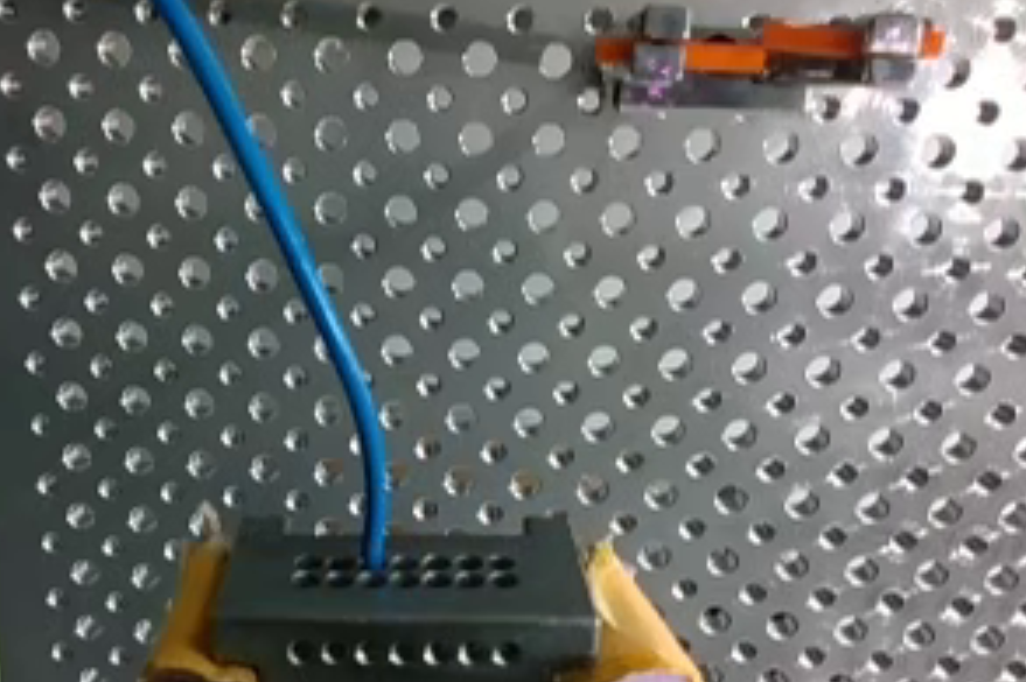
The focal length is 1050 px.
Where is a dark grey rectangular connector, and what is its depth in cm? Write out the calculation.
Position in the image: (470, 620)
Edges: (218, 605), (590, 605)
Size in pixels = 590 − 218 = 372 px
True size ≈ 4.0 cm
Depth = focal length × true size ÷ size in pixels = 1050 × 4.0 ÷ 372 = 11.3 cm
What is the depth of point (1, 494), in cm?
33.7
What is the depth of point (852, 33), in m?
0.12
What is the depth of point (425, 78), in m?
0.28
